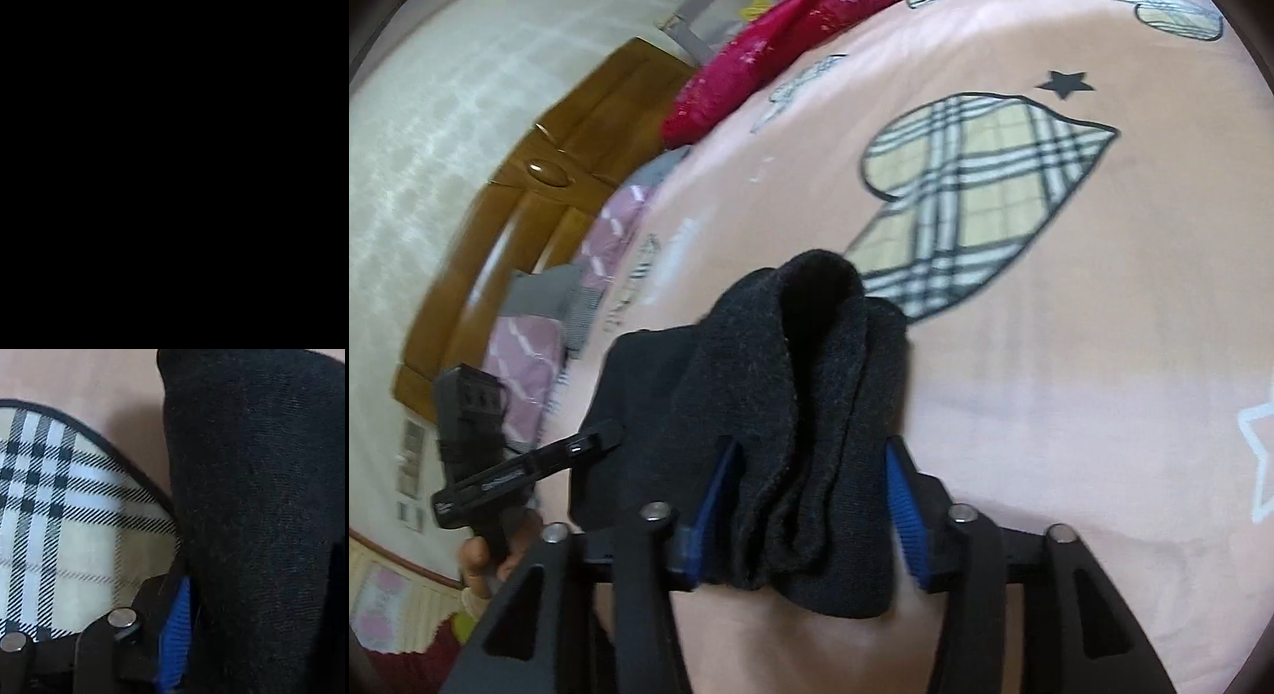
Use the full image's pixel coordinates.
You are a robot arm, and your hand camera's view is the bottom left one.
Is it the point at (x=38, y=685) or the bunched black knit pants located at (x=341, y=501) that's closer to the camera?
the point at (x=38, y=685)
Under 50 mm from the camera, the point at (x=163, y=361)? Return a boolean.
false
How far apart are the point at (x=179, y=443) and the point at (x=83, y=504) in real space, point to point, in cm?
~5.7 cm
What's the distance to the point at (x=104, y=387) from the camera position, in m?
~0.171 m
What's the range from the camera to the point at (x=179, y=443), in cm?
~11.7 cm
